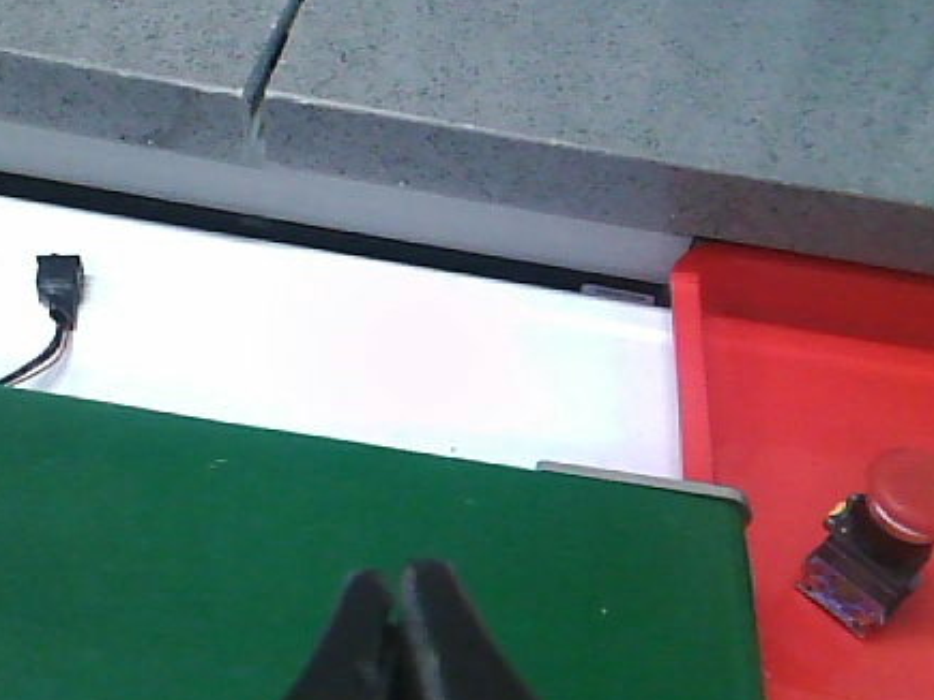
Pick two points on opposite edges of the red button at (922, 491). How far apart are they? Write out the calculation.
Physical span ≈ 3.5 cm
Edges: (922, 451), (922, 542)
Apparent span = 542 − 451 = 91 px
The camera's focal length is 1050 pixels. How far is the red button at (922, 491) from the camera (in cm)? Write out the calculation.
Distance = focal length × physical span ÷ apparent span = 1050 × 3.5 ÷ 91 = 40.4 cm
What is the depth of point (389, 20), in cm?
53.8
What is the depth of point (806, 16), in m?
0.580
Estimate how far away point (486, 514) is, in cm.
37.0
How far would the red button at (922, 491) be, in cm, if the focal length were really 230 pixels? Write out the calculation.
Distance = focal length × physical span ÷ apparent span = 230 × 3.5 ÷ 91 = 8.8 cm
